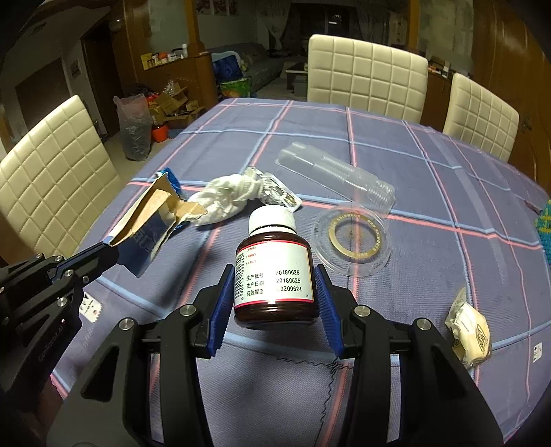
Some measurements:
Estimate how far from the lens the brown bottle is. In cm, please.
Looks like 9.7 centimetres.

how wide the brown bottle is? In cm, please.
That'd be about 3.9 centimetres.

